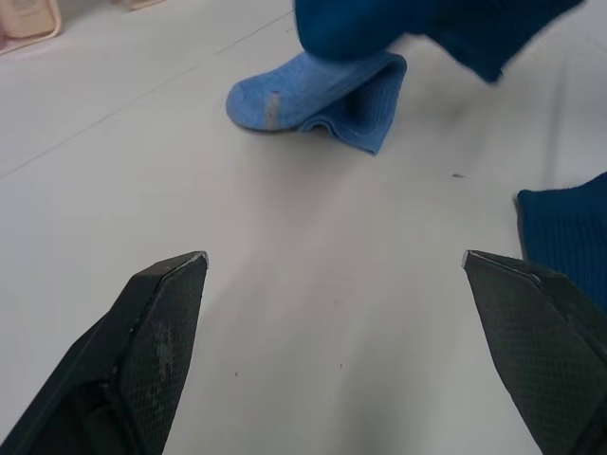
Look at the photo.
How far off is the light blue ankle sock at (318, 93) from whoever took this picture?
About 0.254m from the camera.

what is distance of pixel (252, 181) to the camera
That's 0.222m.

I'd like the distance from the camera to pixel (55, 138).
0.245m or so.

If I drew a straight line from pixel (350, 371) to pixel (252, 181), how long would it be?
0.121m

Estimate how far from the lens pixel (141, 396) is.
It's roughly 0.061m from the lens.

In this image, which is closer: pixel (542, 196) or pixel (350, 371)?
Pixel (350, 371), by the look of it.

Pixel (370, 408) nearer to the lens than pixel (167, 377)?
No

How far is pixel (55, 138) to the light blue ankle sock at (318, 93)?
About 0.177m.

